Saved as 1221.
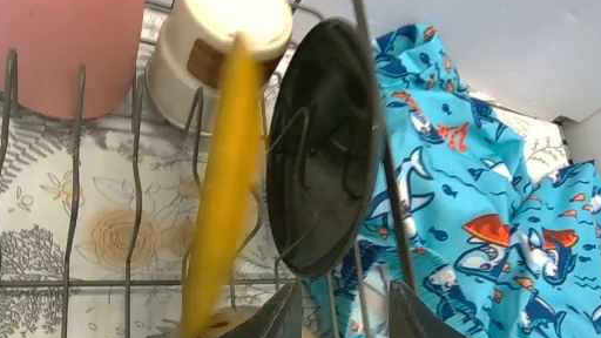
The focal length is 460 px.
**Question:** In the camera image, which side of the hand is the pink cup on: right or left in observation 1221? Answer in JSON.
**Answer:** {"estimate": "left"}

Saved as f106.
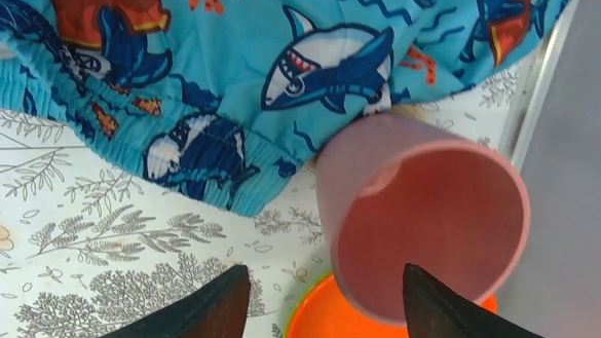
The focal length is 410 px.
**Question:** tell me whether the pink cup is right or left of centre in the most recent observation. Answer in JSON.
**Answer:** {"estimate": "right"}

